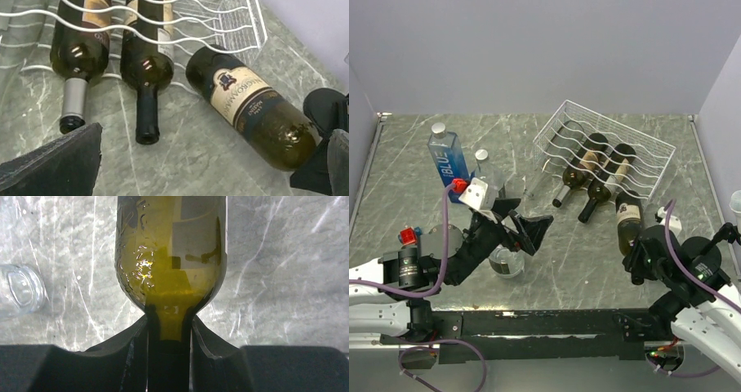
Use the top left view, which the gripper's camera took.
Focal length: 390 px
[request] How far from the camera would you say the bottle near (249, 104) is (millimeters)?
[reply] 474 mm.
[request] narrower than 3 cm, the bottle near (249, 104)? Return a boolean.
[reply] False
